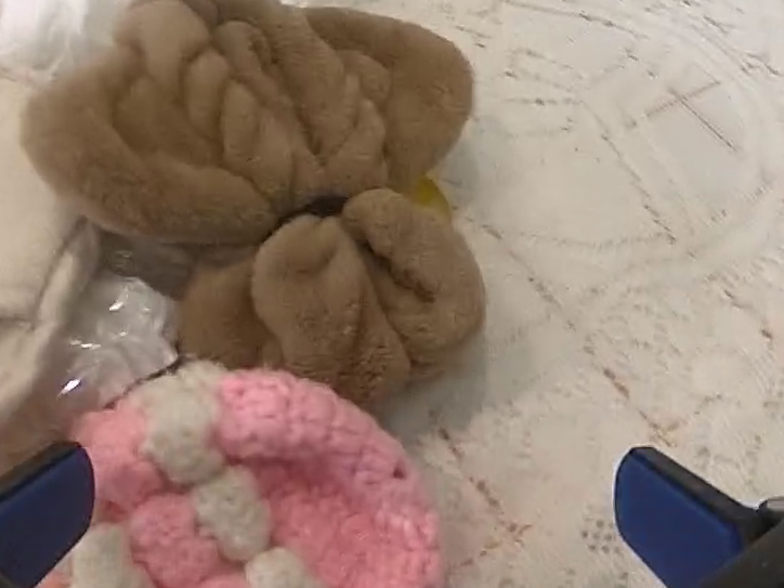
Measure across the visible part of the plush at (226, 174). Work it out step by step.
Physical span ≈ 10.4 cm
Opposite edges: (23, 124), (457, 231)
Span in pixels = √((457 − 23)² + (231 − 124)²) = 447 px
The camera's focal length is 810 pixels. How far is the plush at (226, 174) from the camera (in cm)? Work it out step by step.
Depth = focal length × physical span ÷ span in pixels = 810 × 10.4 ÷ 447 = 18.8 cm
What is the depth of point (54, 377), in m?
0.161
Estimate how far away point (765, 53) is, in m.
0.285
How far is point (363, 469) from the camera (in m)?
0.162
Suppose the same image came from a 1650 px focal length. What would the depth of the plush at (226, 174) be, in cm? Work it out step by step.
Depth = focal length × physical span ÷ span in pixels = 1650 × 10.4 ÷ 447 = 38.4 cm
